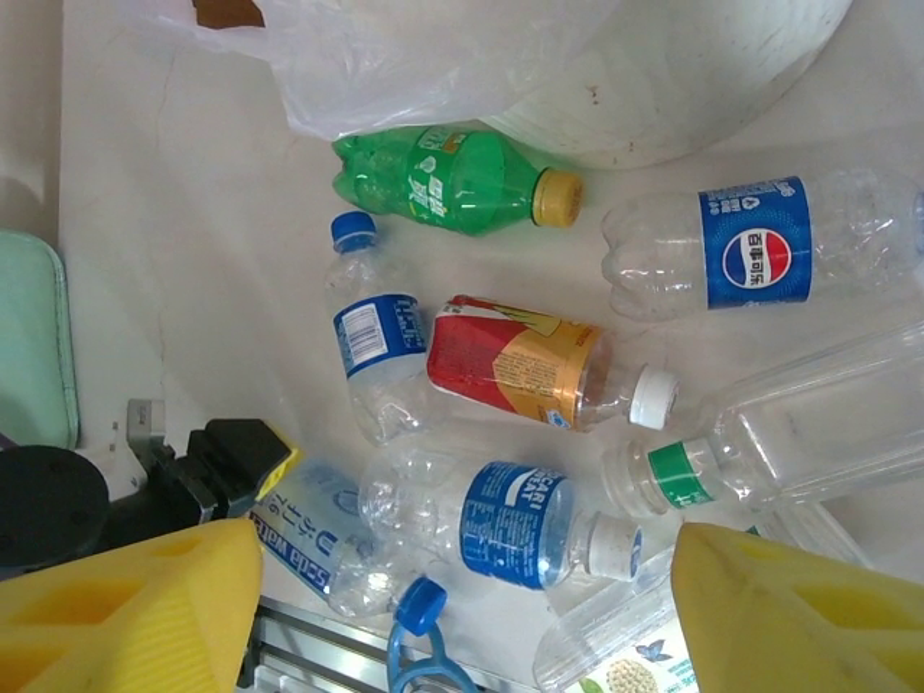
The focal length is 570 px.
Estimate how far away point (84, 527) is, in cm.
24.2
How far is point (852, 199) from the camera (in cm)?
23.1
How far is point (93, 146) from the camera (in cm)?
60.1
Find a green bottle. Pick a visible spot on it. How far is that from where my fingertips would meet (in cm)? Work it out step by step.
Where the fingertips would meet: pixel (467, 549), depth ≈ 9.4 cm
Green bottle: pixel (464, 181), depth ≈ 31.2 cm
Ahead = object depth - fingertip depth = 31.2 - 9.4 = 21.8 cm
Right of the fingertips ≈ 0.1 cm
Down from the fingertips ≈ -12.4 cm
Distance = sqrt(ahead^2 + right^2 + down^2) = sqrt(21.8^2 + 0.1^2 + (-12.4)^2) = 25.1 cm
